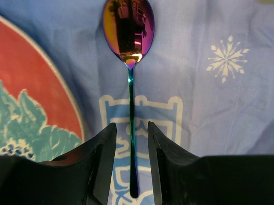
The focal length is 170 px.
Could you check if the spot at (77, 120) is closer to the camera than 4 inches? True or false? false
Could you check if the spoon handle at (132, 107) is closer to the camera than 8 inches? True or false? true
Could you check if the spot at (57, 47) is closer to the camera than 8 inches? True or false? true
